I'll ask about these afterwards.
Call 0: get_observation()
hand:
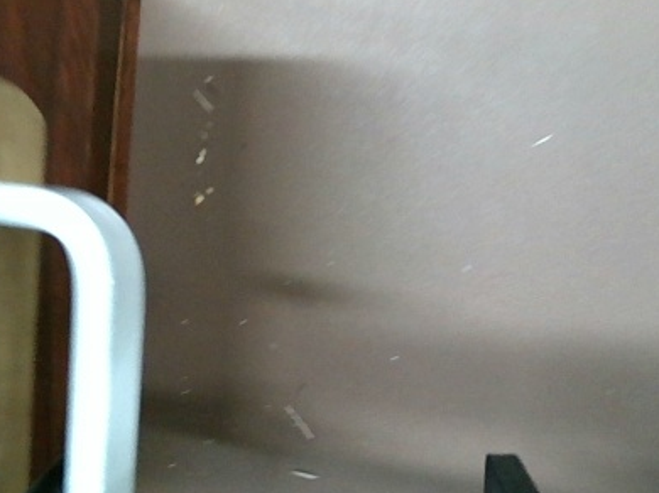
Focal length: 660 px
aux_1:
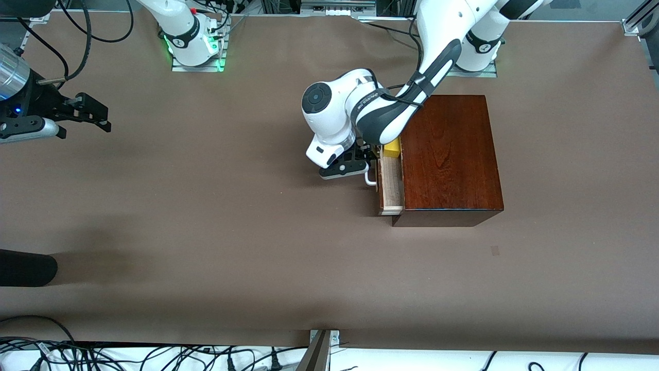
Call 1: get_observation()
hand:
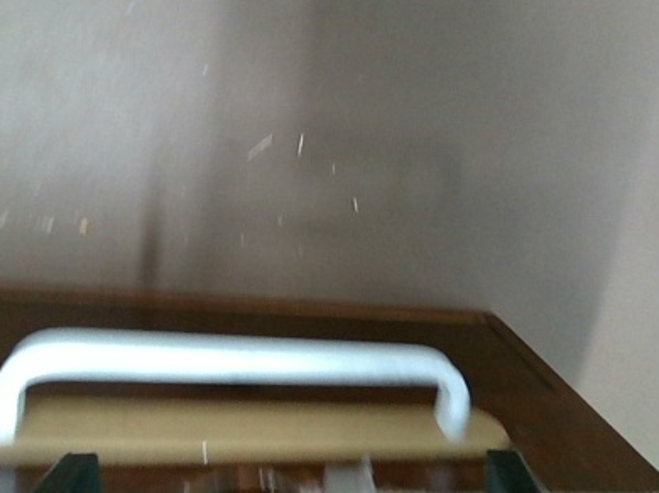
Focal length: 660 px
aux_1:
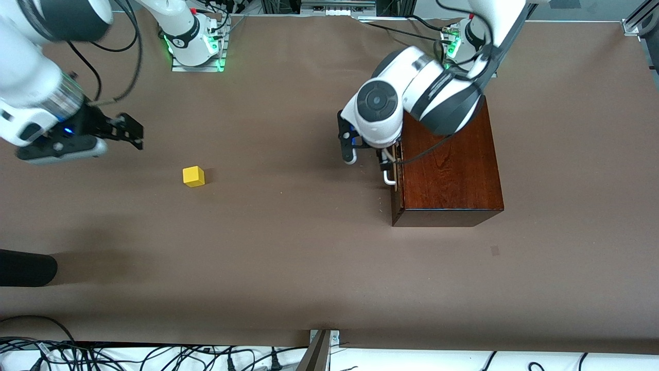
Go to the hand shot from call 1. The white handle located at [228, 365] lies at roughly 23 cm from the camera.
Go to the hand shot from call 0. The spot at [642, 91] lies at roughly 23 cm from the camera.
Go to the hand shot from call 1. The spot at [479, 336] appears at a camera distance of 39 cm.
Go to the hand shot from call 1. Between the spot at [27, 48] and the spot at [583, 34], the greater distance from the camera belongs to the spot at [583, 34].
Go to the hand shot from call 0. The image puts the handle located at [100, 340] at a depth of 13 cm.
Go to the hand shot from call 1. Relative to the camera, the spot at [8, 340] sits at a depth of 30 cm.
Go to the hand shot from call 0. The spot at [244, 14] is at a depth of 27 cm.
